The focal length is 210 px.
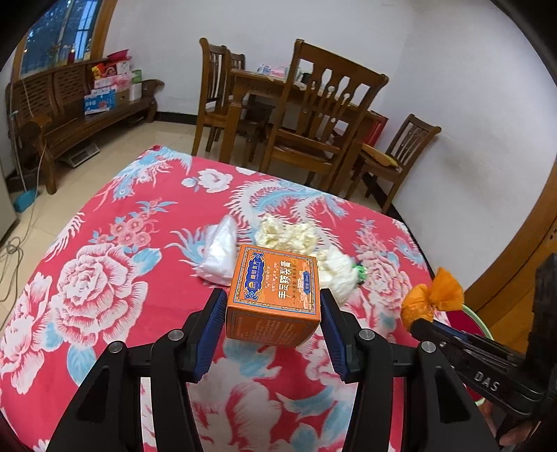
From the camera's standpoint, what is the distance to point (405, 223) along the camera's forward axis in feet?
4.873

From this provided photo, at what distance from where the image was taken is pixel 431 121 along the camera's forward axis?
1194mm

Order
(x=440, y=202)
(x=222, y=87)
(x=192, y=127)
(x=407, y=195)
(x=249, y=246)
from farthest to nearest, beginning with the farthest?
(x=192, y=127)
(x=407, y=195)
(x=222, y=87)
(x=440, y=202)
(x=249, y=246)

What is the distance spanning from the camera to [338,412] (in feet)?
0.437

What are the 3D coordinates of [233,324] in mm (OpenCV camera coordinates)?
(-22, 47, 109)

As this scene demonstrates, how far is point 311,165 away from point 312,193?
681 mm

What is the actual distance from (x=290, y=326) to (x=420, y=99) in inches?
86.23

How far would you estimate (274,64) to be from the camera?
1.666m

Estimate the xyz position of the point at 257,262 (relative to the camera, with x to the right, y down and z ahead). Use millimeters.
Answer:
(-9, 14, 118)

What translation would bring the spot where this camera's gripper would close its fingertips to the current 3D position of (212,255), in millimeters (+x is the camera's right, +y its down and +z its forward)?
(-56, -18, 64)

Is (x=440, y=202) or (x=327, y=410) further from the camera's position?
(x=440, y=202)

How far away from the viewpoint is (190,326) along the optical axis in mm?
83

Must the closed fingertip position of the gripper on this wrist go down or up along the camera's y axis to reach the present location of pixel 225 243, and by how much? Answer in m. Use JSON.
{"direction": "up", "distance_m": 0.030}

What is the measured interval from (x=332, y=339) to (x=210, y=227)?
0.209 meters

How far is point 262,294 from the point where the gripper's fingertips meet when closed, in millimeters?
28

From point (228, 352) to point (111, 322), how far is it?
0.106 m

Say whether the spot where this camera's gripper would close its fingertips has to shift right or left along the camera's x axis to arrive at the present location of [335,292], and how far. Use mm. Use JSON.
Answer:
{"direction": "right", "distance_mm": 50}

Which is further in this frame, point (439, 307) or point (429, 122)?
point (429, 122)

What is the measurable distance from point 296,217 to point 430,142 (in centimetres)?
165.8

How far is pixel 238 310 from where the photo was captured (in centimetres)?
9.8

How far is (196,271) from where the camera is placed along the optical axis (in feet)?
0.611

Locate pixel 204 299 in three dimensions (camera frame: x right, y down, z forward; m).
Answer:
(-0.064, 0.056, 0.185)

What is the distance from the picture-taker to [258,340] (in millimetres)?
123

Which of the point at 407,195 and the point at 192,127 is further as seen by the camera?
the point at 192,127

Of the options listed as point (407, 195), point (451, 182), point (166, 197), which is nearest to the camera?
point (166, 197)

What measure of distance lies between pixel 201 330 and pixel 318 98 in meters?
0.971

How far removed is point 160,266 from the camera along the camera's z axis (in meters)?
0.194
